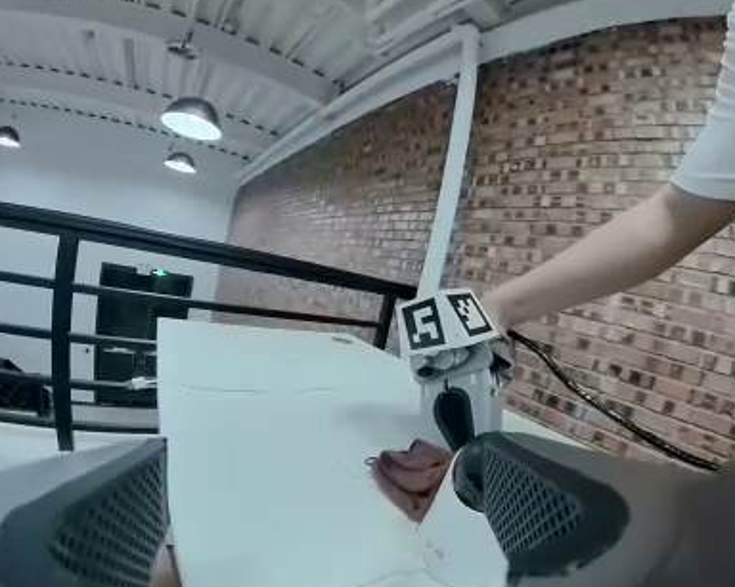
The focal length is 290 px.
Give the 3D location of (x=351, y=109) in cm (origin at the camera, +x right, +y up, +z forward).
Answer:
(-11.8, 175.4, 250.0)

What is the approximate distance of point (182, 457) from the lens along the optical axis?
0.207 meters

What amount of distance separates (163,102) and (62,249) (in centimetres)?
408.5

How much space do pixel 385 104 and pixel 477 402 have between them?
2471mm

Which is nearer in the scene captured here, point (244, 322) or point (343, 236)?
point (343, 236)

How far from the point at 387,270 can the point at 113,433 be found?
5.609ft

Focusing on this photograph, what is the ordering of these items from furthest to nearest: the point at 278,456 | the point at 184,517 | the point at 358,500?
the point at 278,456 → the point at 358,500 → the point at 184,517

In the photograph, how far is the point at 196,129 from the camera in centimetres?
194.2

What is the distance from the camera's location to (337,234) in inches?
93.82

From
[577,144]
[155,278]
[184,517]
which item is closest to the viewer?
[184,517]

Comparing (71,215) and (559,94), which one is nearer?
(71,215)

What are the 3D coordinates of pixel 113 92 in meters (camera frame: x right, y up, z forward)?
(-3.385, 2.857, 2.612)

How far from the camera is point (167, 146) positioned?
13.382 ft

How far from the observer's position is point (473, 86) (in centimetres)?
133.5

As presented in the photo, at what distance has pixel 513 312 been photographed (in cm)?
34.3

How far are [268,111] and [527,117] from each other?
11.752 ft

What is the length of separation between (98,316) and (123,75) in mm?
4205

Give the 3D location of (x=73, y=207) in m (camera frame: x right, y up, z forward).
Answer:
(-4.820, 1.505, 3.284)

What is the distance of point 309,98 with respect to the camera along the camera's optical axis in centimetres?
263.9

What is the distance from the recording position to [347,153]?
96.96 inches

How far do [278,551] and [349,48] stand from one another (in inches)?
124.90

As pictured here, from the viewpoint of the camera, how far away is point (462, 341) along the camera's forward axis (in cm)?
28.0

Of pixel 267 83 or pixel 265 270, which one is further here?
pixel 267 83
